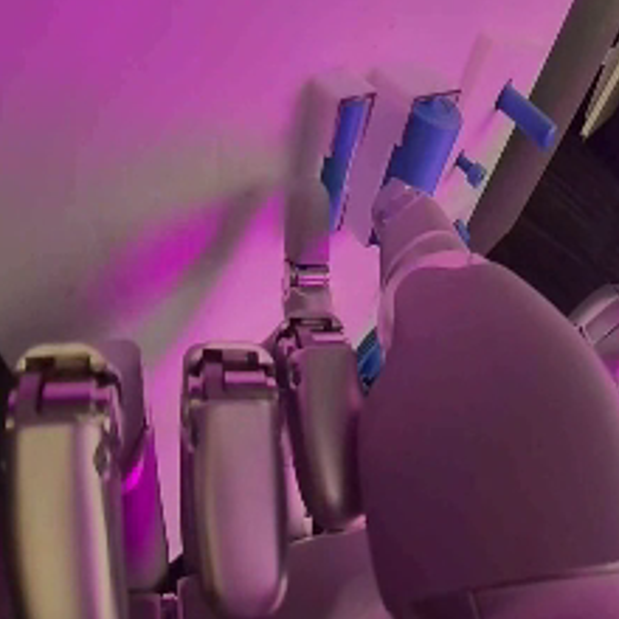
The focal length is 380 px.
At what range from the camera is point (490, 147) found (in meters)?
0.28

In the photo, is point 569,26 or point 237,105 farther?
point 569,26

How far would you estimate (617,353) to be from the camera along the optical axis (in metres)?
0.27

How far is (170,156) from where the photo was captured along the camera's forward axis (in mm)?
101

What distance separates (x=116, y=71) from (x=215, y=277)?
0.08 metres

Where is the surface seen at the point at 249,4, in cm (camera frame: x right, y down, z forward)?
(-1.8, -6.4, 8.8)

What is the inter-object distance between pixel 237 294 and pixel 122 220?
68 millimetres

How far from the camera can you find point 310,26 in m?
0.10

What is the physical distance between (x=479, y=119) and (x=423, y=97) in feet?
0.35

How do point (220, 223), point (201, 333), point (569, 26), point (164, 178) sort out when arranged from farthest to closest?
point (569, 26), point (201, 333), point (220, 223), point (164, 178)

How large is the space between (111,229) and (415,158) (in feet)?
0.37

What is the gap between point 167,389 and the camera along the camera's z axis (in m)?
0.17

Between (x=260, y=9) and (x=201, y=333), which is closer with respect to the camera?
(x=260, y=9)

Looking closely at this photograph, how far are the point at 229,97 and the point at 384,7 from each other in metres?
0.06

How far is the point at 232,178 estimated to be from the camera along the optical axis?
0.12 metres

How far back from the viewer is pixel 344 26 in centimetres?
11.3

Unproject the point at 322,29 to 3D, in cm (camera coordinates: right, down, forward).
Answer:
(0.2, -7.1, 10.8)

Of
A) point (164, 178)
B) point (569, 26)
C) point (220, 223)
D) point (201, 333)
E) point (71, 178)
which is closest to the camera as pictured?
point (71, 178)

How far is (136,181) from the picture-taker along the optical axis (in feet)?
0.32

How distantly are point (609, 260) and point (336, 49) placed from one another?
1976mm

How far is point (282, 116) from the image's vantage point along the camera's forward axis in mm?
121

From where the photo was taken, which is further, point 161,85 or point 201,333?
point 201,333

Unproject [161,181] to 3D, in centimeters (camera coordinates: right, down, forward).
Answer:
(-4.3, -2.9, 10.3)
